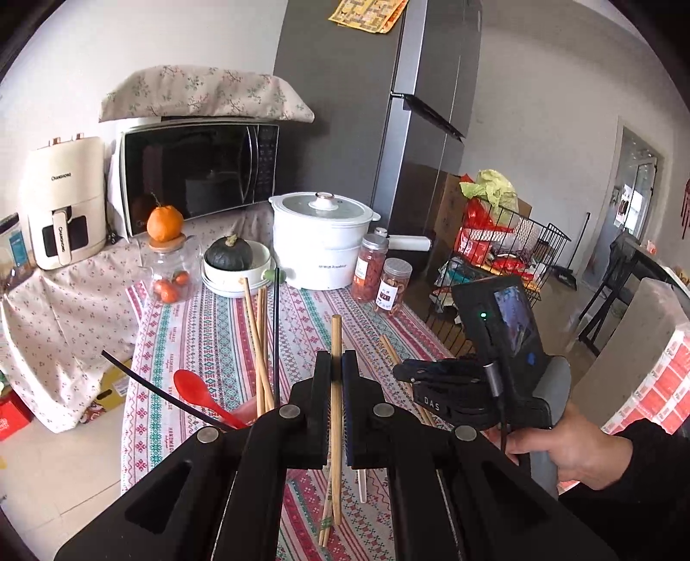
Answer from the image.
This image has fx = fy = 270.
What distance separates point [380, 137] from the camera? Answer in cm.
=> about 70.1 cm
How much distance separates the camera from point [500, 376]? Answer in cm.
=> about 15.0 cm
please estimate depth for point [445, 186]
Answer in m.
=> about 1.175 m
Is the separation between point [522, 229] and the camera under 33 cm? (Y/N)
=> N
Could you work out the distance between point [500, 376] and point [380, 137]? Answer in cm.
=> about 76.4 cm
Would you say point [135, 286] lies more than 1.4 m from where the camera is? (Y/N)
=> N
